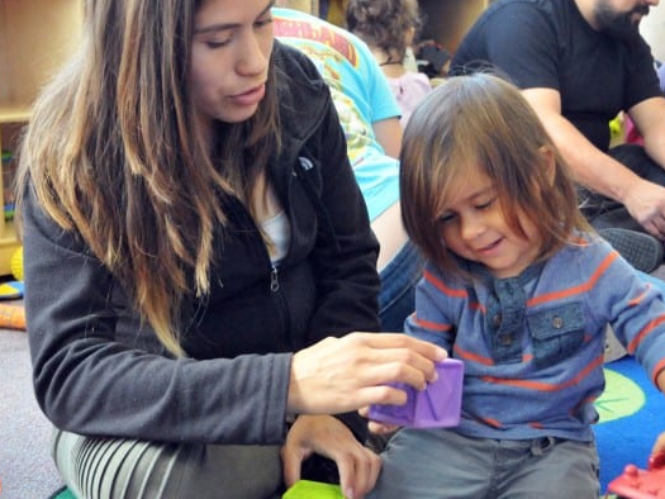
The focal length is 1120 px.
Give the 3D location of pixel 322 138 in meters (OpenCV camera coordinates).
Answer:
(-0.01, -0.13, 1.35)

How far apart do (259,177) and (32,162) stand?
0.25 metres

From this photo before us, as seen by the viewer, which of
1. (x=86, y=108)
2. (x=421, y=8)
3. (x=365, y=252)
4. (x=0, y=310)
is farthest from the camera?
(x=421, y=8)

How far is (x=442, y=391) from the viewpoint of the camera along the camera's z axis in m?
1.14

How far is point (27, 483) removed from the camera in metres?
1.55

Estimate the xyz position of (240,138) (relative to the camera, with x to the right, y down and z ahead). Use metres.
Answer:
(-0.10, -0.12, 1.24)

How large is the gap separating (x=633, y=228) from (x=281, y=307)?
1477 millimetres

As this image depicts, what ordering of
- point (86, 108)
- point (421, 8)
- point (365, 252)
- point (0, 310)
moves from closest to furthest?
point (86, 108) → point (365, 252) → point (0, 310) → point (421, 8)

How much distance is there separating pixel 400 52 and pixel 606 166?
1036mm

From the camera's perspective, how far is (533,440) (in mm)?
1231

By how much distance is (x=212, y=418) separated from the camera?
1.09m

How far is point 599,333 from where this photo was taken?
48.6 inches

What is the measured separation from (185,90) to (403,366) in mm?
348

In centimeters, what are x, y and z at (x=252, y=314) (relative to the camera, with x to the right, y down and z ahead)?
(-9, 7, 128)

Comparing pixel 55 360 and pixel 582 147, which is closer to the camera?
pixel 55 360

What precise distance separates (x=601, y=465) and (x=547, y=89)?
1002 millimetres

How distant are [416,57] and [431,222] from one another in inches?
103

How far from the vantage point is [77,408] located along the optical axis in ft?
3.72

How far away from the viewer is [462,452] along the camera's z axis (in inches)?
48.8

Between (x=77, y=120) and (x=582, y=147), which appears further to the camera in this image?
(x=582, y=147)

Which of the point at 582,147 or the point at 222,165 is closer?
the point at 222,165

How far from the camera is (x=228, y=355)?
1277 mm

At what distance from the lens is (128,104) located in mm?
1100
